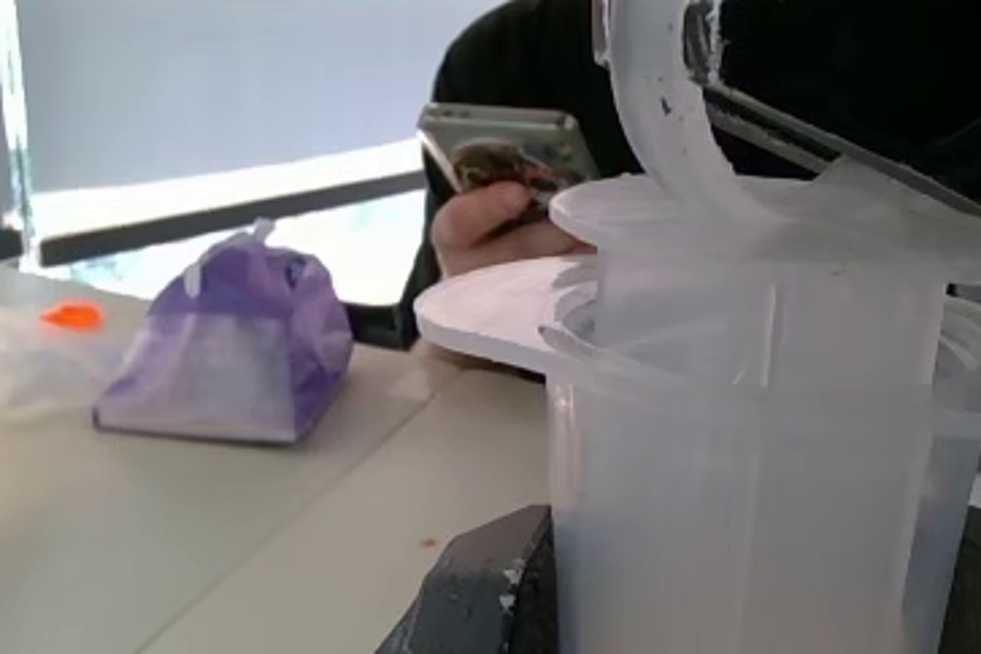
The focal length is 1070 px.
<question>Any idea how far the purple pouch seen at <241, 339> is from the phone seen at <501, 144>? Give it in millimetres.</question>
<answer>156 millimetres</answer>
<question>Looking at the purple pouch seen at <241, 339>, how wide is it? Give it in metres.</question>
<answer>0.099 metres</answer>
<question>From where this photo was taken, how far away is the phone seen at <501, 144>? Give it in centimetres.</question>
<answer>50.8 centimetres</answer>
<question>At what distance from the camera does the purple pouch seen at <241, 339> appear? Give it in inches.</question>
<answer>20.1 inches</answer>
